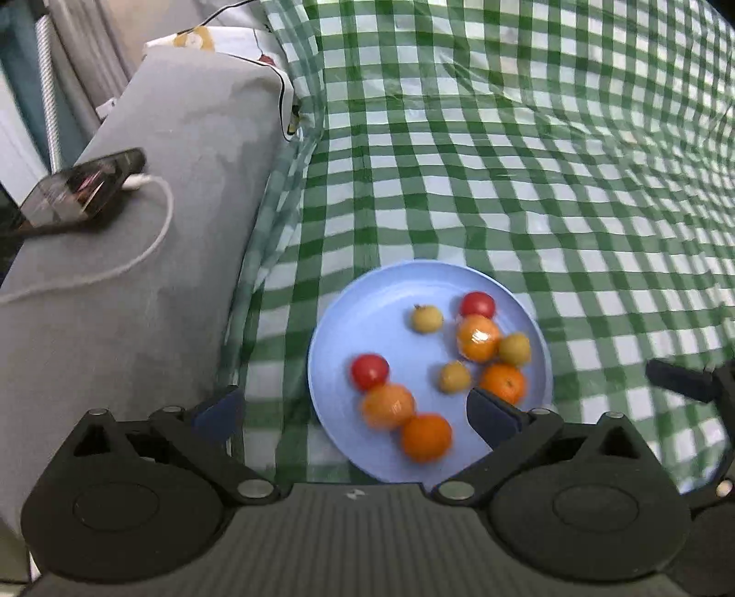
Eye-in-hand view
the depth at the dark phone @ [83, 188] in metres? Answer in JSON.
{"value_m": 0.183}
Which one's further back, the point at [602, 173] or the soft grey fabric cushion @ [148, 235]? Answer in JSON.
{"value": "point at [602, 173]"}
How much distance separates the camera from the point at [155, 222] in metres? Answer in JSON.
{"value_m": 0.198}
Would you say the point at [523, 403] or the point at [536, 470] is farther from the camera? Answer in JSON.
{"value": "point at [523, 403]"}
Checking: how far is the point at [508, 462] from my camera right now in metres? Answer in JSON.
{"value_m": 0.067}
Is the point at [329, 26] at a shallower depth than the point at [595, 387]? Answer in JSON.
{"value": false}
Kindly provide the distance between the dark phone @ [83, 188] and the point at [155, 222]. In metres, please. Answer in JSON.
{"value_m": 0.077}
